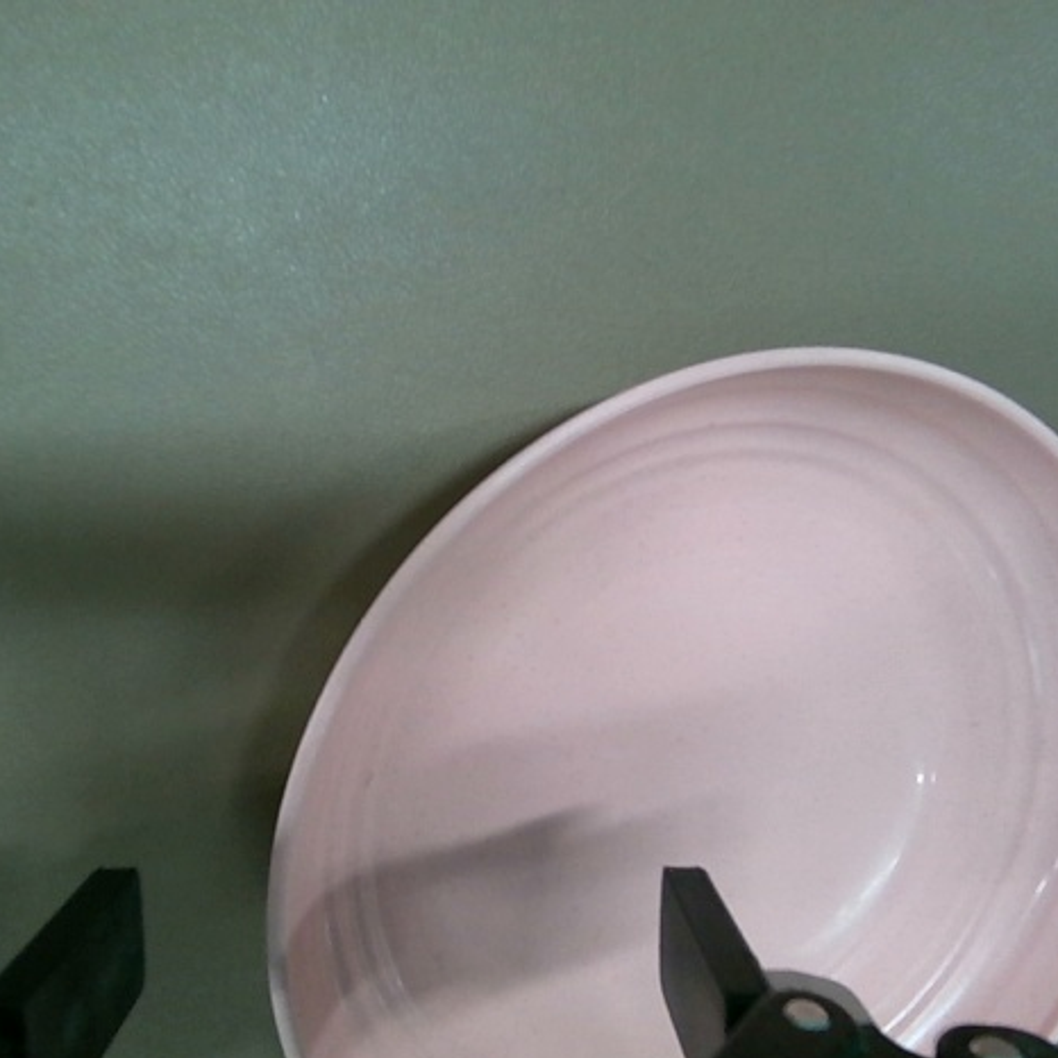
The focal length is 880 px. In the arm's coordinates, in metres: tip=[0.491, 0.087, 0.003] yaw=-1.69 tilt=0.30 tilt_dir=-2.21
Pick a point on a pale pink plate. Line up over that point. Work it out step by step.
Pale pink plate: at (798, 625)
Going straight down, the gripper lands at: (393, 857)
Gap right in the image ≈ 0.090 m
Gap up in the image ≈ 0.038 m
Image right, in the arm's axes = (cos(yaw), sin(yaw)) = (cos(-1.69), sin(-1.69)) = (-0.119, -0.993)
Image up, in the arm's axes = (-sin(yaw), cos(yaw)) = (0.993, -0.119)
Move = gap right × image right + gap up × image up = 0.090 × (-0.119, -0.993) + 0.038 × (0.993, -0.119) = (0.027, -0.094) m
New position = tip + move = (0.491, 0.087) + (0.027, -0.094) = (0.518, -0.007) m
Length of the move = √(0.027² + (-0.094)²) = 0.098 m
Lined up before moving (within 0.02 m)? 0.098 ≥ 0.02, so no
